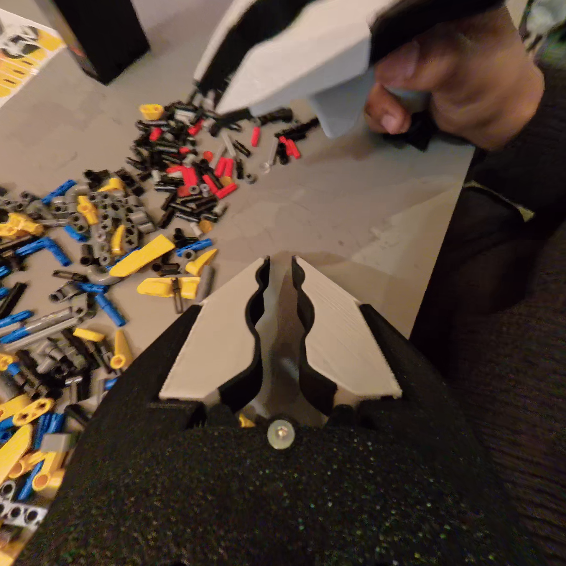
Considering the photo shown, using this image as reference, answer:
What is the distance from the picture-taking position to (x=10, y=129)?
18.0cm

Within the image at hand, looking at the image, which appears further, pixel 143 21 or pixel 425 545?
pixel 143 21

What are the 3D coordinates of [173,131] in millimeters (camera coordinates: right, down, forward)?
(-83, -115, 180)

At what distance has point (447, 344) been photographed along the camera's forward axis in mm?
154

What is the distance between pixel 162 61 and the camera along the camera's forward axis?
0.678ft

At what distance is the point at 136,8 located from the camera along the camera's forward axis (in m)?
0.223

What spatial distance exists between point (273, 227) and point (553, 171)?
24.4cm

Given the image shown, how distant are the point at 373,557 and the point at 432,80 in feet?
0.588

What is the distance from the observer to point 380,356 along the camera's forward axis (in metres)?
0.074

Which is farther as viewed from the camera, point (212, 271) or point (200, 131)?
point (200, 131)

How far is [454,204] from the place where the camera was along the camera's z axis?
0.182 metres

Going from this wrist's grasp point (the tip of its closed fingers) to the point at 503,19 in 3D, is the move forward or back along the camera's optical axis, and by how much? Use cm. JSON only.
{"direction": "back", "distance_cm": 3.4}

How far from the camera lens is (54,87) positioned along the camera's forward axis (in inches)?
7.61

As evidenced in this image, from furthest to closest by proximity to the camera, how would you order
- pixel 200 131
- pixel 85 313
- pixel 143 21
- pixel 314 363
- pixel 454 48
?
pixel 143 21, pixel 200 131, pixel 85 313, pixel 454 48, pixel 314 363

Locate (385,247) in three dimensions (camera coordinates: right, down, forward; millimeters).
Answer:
(73, -25, 170)

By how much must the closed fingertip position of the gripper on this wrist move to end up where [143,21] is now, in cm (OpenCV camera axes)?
(-12.8, -22.7, 6.6)

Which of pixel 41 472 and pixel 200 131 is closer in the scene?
pixel 41 472

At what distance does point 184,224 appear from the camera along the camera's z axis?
0.547 ft

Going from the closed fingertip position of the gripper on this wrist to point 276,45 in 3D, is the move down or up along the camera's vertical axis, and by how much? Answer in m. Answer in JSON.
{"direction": "up", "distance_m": 0.076}

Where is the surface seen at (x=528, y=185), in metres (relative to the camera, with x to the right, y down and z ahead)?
(0.234, -0.093, 0.227)

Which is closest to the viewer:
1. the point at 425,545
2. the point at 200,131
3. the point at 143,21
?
the point at 425,545

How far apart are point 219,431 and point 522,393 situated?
5.96 inches

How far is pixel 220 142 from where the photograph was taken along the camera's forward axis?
187 mm

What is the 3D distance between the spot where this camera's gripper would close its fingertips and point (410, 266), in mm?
90

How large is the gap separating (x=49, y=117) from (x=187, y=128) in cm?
10.8

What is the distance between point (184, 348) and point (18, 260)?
0.520 feet

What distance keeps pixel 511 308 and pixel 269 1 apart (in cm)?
20.1
